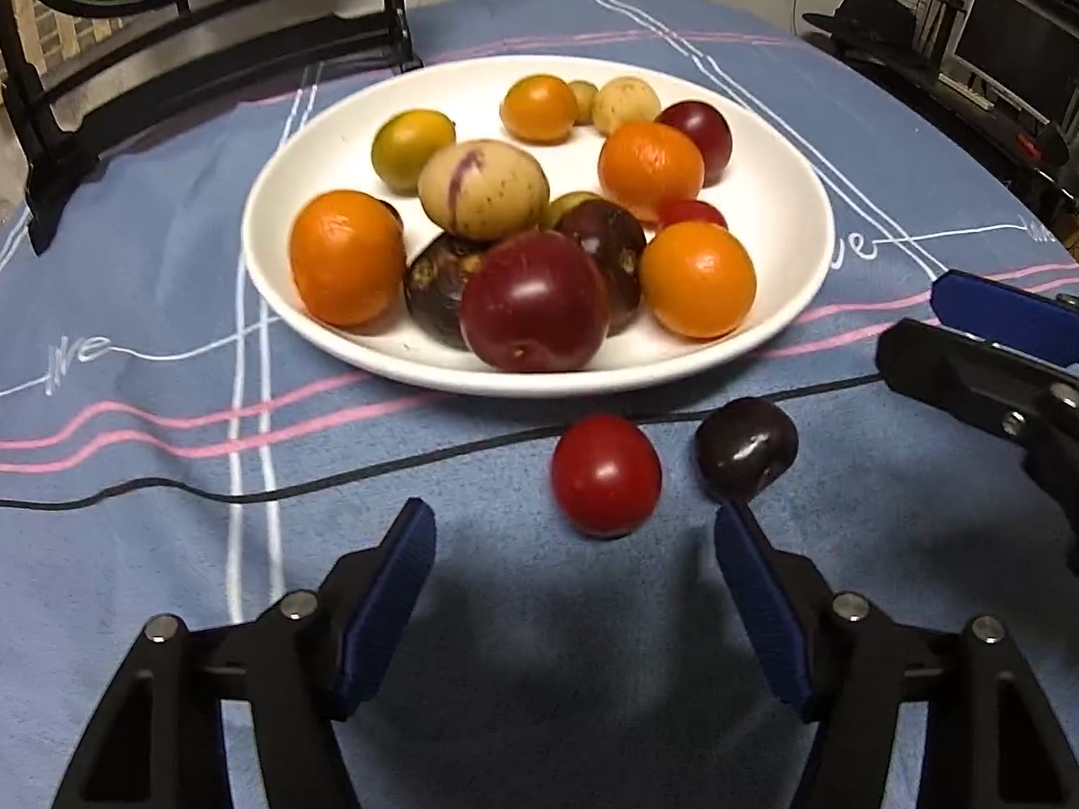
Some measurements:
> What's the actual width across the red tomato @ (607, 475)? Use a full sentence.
The span of the red tomato @ (607, 475) from edge to edge is 2.9 cm.
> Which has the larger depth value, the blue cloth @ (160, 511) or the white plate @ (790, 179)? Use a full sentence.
Measured from the camera, the farther of the blue cloth @ (160, 511) and the white plate @ (790, 179) is the white plate.
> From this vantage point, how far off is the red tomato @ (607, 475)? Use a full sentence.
The red tomato @ (607, 475) lies at roughly 12.6 cm from the camera.
